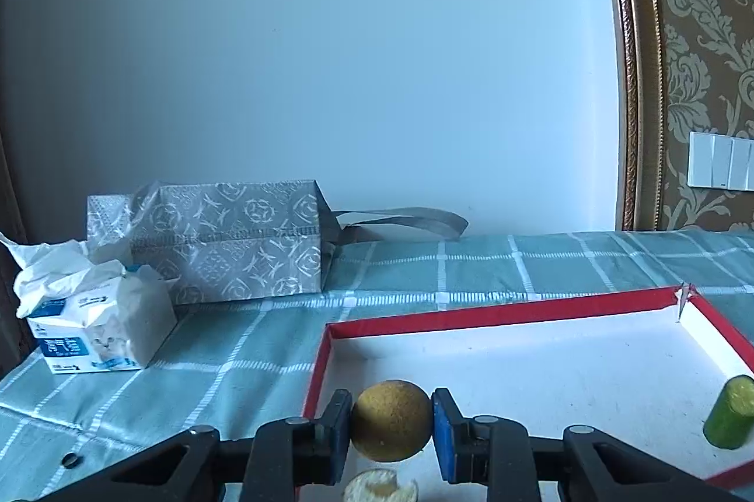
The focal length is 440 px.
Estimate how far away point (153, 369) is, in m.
0.35
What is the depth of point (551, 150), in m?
0.65
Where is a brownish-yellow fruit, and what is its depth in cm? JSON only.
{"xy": [390, 418], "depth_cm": 12.3}
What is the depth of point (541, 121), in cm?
62.6
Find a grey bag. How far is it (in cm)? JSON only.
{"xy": [228, 242], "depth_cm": 44.0}
